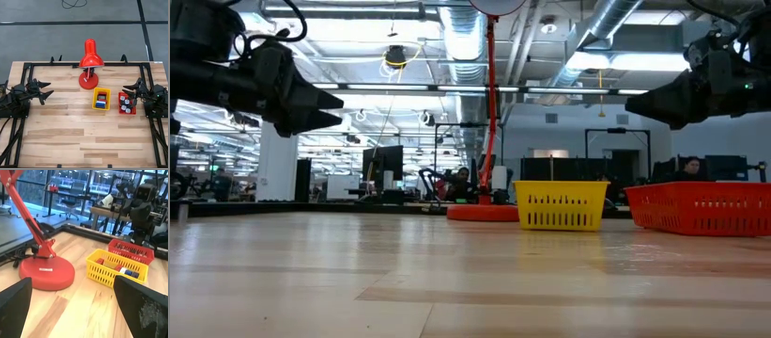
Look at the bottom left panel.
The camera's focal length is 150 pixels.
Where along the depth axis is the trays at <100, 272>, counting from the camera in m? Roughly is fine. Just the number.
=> 0.40
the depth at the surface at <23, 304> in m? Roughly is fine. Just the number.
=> 0.08
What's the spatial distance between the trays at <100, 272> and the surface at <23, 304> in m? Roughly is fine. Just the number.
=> 0.33
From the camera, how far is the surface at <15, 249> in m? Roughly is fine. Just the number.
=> 0.45
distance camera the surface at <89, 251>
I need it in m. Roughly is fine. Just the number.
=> 0.62
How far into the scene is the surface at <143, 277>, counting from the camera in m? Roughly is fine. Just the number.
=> 0.41
